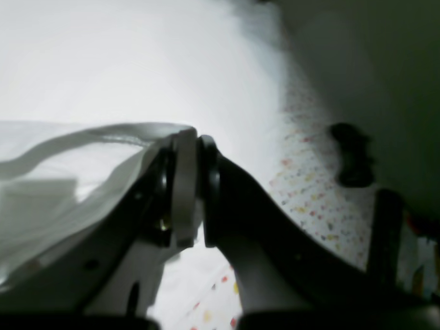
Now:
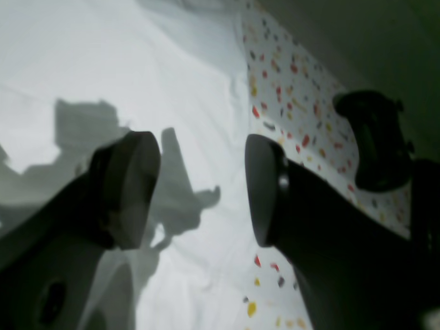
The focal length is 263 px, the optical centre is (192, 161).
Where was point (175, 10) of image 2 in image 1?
[246, 42]
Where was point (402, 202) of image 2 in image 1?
[366, 210]
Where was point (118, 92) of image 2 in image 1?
[217, 66]
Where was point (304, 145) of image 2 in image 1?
[305, 141]
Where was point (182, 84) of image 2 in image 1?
[245, 77]
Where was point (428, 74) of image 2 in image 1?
[388, 130]
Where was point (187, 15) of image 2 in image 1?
[251, 47]
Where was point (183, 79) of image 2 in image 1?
[246, 75]
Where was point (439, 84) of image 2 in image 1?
[395, 138]
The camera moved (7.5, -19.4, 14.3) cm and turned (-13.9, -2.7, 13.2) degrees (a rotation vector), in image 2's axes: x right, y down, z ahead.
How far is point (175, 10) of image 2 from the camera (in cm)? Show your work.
In image 1: (246, 42)
Lens distortion: small
Corrected for the turn = (246, 42) rotated by (13.9, 2.7, -13.2) degrees = (227, -61)
Shift in y = -61 − 10 = -71 px
Pixels from centre = -61 − 161 = -222 px
Depth = (focal length × move down − pixels from centre × move ahead) / shift = (263 × (-19.4) − (-222) × 14.3) / (-71) = (-5102.2 − (-3174.6)) / (-71) = -1927.6 / (-71) = 27.1 cm
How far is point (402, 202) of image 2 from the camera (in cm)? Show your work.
In image 1: (366, 210)
Lens distortion: small
Corrected for the turn = (366, 210) rotated by (13.9, 2.7, -13.2) degrees = (384, 103)
Shift in y = 103 − 202 = -99 px
Pixels from centre = 103 − 161 = -58 px
Depth = (focal length × move down − pixels from centre × move ahead) / shift = (263 × (-19.4) − (-58) × 14.3) / (-99) = (-5102.2 − (-829.4)) / (-99) = -4272.8 / (-99) = 43.2 cm
